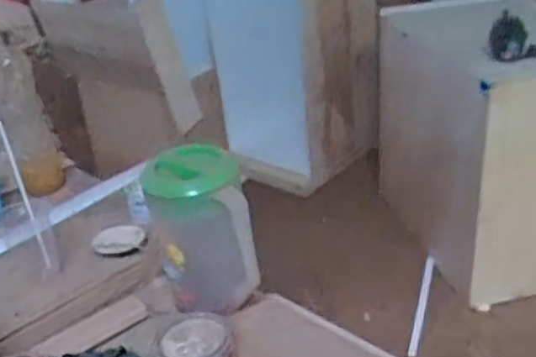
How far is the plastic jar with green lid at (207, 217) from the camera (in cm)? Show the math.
Edges: (184, 145), (220, 314)
Physical size ≈ 23.3 cm
Size in pixels = √((220 − 184)² + (314 − 145)²) = 173 px
Focal length ≈ 660 px
Distance = focal length × physical size / size in pixels = 660 × 23.3 / 173 = 88.9 cm
